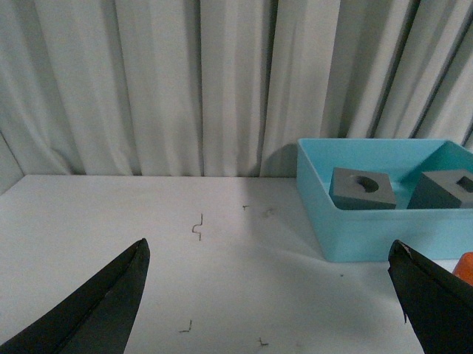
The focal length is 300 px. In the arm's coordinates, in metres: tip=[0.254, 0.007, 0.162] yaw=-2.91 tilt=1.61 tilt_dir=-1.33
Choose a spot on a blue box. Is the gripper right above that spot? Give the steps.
Blue box: at (350, 235)
Where the gripper would land: below the picture
Offset right in the picture: about 0.153 m
Offset up in the picture: about 0.238 m
Picture right, in the arm's axes = (cos(yaw), sin(yaw)) = (cos(-2.91), sin(-2.91)) = (-0.973, -0.230)
Picture up, in the arm's axes = (-sin(yaw), cos(yaw)) = (0.230, -0.973)
Move = offset right * picture right + offset up * picture up = 0.153 * (-0.973, -0.230) + 0.238 * (0.230, -0.973) = (-0.094, -0.267) m
Goal = tip + move = (0.254, 0.007) + (-0.094, -0.267) = (0.160, -0.260) m
Distance to move = sqrt((-0.094)^2 + (-0.267)^2) = 0.283 m
Lined up (within 0.02 m)? 0.283 >= 0.02, so no
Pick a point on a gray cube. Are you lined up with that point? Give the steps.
Gray cube: at (357, 189)
Where the gripper would land: below the picture
Offset right in the picture: about 0.185 m
Offset up in the picture: about 0.318 m
Picture right, in the arm's axes = (cos(yaw), sin(yaw)) = (cos(-2.91), sin(-2.91)) = (-0.973, -0.230)
Picture up, in the arm's axes = (-sin(yaw), cos(yaw)) = (0.230, -0.973)
Move = offset right * picture right + offset up * picture up = 0.185 * (-0.973, -0.230) + 0.318 * (0.230, -0.973) = (-0.107, -0.352) m
Goal = tip + move = (0.254, 0.007) + (-0.107, -0.352) = (0.147, -0.345) m
Distance to move = sqrt((-0.107)^2 + (-0.352)^2) = 0.368 m
Lined up (within 0.02 m)? 0.368 >= 0.02, so no
